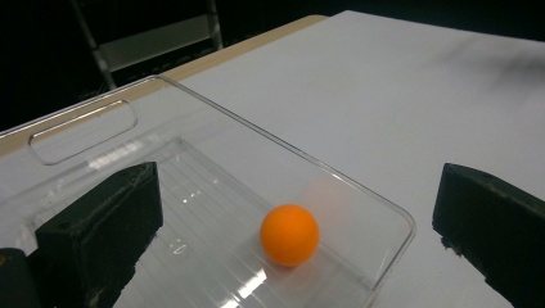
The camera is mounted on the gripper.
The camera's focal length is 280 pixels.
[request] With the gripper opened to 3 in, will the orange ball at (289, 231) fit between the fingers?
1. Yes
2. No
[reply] 1.
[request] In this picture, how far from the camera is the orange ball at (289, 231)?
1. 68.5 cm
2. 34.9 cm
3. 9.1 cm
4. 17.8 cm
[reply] 4.
